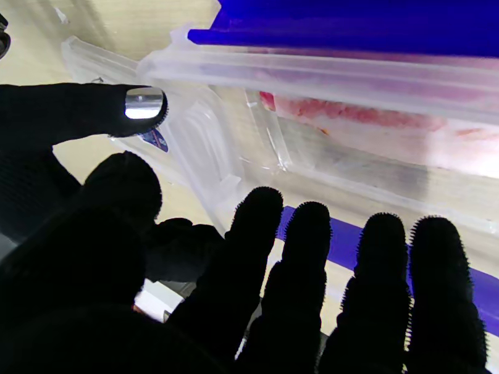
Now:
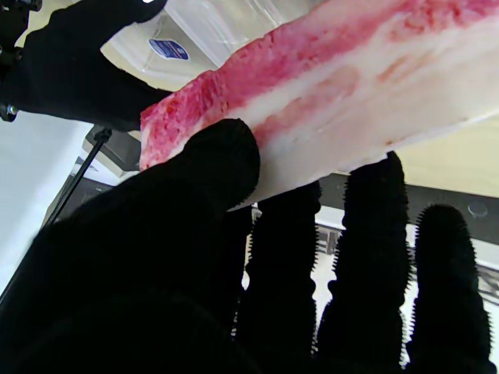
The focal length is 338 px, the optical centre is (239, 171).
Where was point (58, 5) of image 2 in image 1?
[46, 45]
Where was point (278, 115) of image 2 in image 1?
out of view
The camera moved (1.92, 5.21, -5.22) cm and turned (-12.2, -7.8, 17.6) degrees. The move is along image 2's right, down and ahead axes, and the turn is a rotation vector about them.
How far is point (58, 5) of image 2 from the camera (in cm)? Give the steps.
Same point in image 1: (46, 45)
Lens distortion: small
With the camera's turn undone = (46, 45) rotated by (12.2, 7.8, -17.6) degrees = (50, 31)
Disparity in y = 31 - 5 = 26 px
Pixels from centre = 31 - 171 = -140 px
Depth = (focal length × move down - pixels from centre × move ahead) / disparity = (338 × 5.21 - (-140) × (-5.22)) / 26 = (1760.98 - 730.8) / 26 = 1030.18 / 26 = 39.6 cm
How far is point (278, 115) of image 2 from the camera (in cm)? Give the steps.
Same point in image 1: out of view, so can't triangulate
Depth ≈ 11.5 cm
